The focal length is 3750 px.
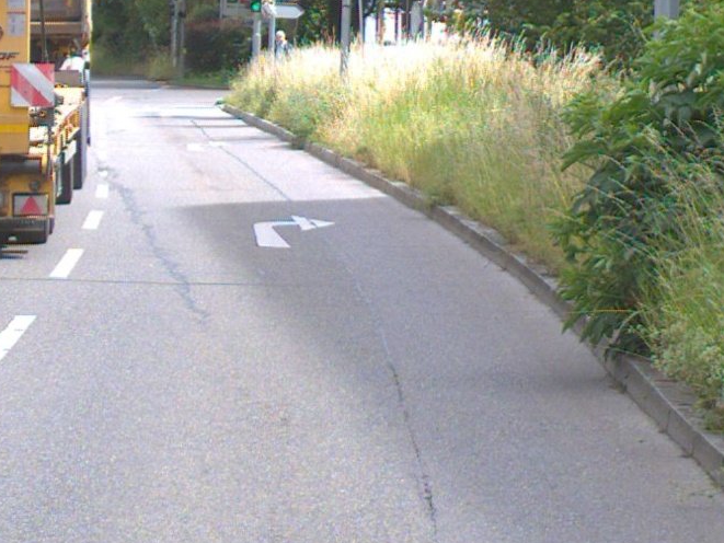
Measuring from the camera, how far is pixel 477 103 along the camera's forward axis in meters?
39.1

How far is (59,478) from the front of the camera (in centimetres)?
1338

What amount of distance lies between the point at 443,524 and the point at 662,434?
264 centimetres

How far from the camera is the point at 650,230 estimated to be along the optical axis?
1654 cm

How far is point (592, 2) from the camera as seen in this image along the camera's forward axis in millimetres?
56866

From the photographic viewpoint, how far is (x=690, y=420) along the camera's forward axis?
1472 centimetres

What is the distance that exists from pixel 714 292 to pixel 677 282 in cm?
166

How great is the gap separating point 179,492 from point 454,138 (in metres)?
23.2

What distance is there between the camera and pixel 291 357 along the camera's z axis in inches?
707

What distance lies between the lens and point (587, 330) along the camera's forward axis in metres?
19.5

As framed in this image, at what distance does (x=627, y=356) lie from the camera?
58.9 ft

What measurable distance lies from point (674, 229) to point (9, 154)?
8.84 metres

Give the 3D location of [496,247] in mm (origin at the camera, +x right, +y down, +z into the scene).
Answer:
(951, -164, 26618)

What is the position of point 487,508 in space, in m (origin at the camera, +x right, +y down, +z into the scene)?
(0.42, 0.78, 12.53)

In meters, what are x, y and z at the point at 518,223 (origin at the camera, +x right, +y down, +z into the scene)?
(1.15, -0.35, 27.57)

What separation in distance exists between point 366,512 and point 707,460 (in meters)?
1.82

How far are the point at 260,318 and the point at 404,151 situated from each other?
1979 centimetres

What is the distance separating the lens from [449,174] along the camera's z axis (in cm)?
3461
